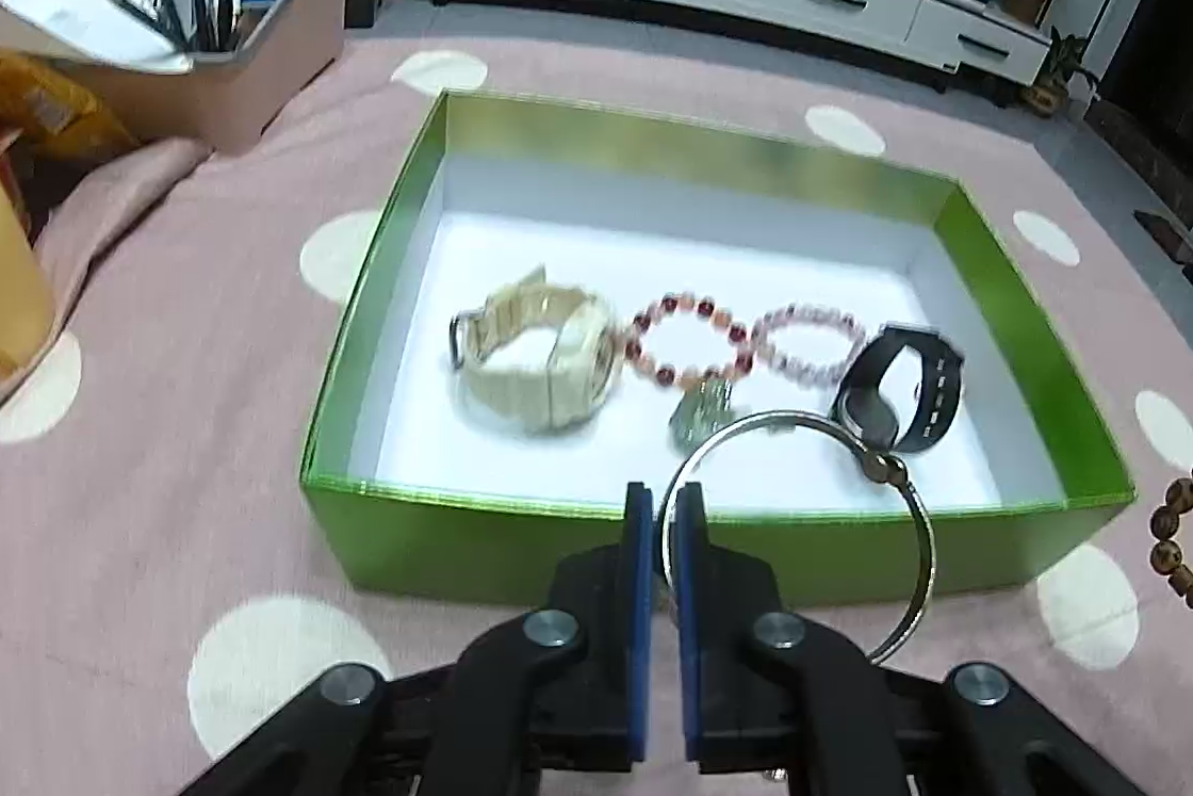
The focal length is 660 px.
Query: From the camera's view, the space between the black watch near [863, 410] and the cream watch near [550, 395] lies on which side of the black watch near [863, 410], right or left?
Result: Left
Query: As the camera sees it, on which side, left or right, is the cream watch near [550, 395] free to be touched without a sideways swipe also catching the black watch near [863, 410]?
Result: Left
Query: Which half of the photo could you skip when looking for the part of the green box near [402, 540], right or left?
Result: Right
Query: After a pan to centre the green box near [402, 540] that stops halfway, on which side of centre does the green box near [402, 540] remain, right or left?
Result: Left
